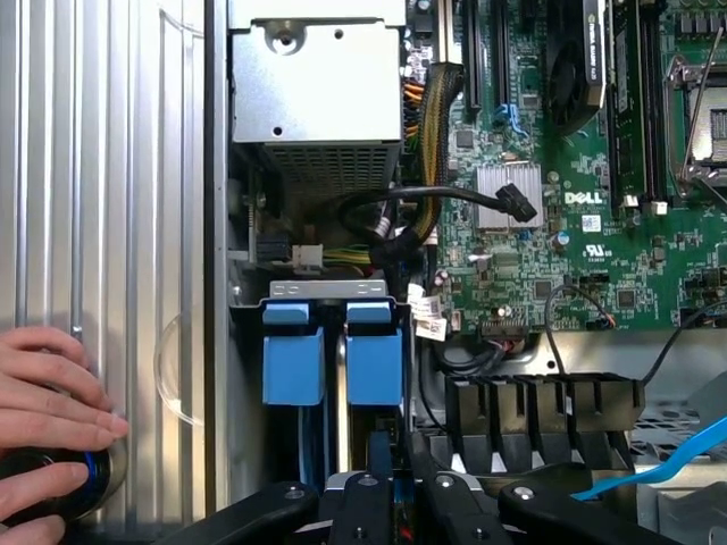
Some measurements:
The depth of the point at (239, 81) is 6.5 in.
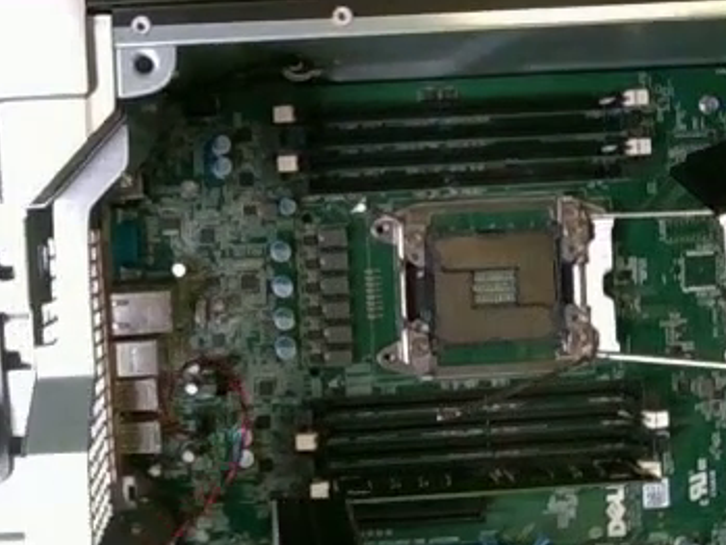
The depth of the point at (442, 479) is 14.0 in.
